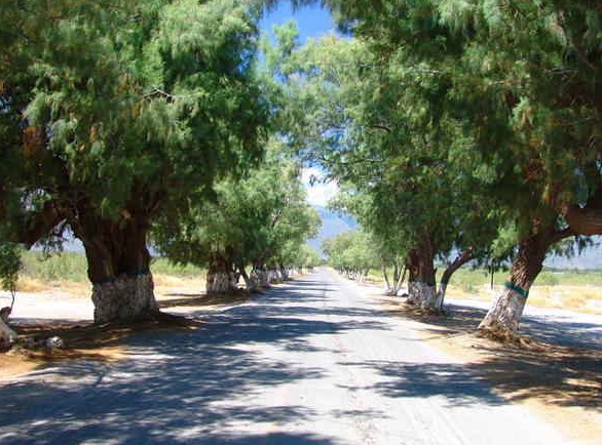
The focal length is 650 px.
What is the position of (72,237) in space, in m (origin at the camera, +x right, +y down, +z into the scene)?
(-6.84, 0.44, 19.87)

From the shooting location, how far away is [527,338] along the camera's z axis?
18431mm

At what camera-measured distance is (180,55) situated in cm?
1485

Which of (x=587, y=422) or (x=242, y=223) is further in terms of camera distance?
(x=242, y=223)

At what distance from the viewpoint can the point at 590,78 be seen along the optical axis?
296 inches

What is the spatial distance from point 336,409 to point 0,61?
6328 mm

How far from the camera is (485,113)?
8.54 metres

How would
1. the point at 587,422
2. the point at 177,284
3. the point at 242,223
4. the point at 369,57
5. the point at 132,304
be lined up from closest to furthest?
the point at 587,422 < the point at 369,57 < the point at 132,304 < the point at 242,223 < the point at 177,284

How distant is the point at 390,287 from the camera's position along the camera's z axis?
2336 inches

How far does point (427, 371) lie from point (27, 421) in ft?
23.1

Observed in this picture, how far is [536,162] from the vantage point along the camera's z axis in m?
9.22

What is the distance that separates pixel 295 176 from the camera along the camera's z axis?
90.4ft

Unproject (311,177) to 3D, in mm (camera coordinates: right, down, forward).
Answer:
(442, -1793, 26071)

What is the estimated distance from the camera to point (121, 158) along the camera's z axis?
13443 mm

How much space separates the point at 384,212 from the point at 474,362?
10990mm

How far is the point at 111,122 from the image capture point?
12.7m

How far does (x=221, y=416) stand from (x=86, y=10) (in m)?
5.67

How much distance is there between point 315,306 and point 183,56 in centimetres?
2149

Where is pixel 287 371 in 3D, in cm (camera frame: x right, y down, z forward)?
(-23, 254, 1111)

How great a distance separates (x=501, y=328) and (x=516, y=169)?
9.41 m

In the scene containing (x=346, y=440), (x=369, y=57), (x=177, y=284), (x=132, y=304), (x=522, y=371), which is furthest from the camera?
(x=177, y=284)

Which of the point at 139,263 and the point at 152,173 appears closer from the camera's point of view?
the point at 152,173

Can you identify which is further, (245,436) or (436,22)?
(436,22)
